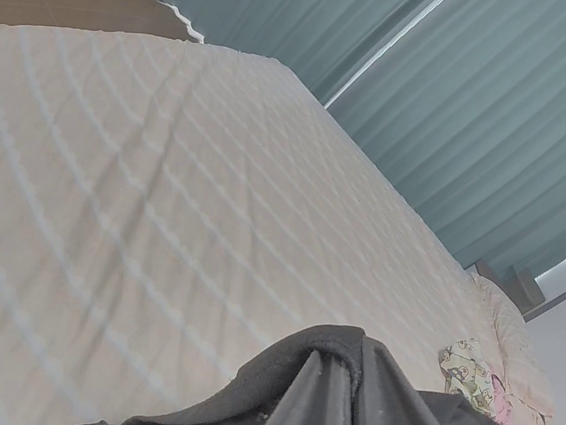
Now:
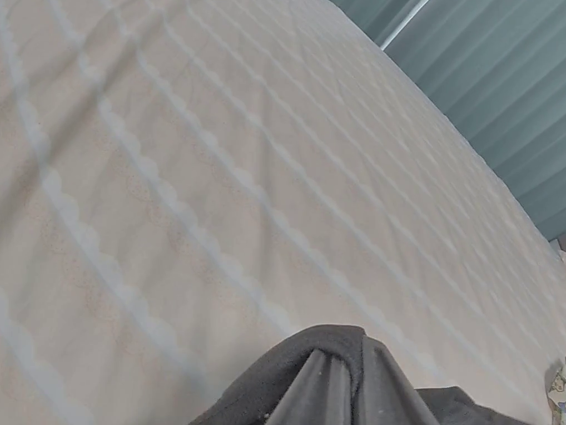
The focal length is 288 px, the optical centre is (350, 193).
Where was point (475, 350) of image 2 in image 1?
[376, 321]
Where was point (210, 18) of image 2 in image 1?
[208, 99]
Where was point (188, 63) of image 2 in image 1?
[202, 139]
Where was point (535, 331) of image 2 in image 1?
[432, 323]
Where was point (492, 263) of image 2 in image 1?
[397, 273]
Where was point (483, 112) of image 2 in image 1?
[408, 160]
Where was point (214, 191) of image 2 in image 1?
[227, 218]
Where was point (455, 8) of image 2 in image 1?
[388, 75]
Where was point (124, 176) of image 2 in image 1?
[184, 208]
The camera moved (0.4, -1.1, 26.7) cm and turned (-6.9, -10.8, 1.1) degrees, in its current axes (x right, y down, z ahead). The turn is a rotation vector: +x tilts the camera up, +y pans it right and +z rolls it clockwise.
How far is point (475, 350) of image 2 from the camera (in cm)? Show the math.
In image 1: (376, 321)
Lens distortion: too large to triangulate
Depth ~ 36.4 cm
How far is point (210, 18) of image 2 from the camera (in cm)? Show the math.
In image 1: (208, 99)
Lens distortion: too large to triangulate
Depth ~ 41.7 cm
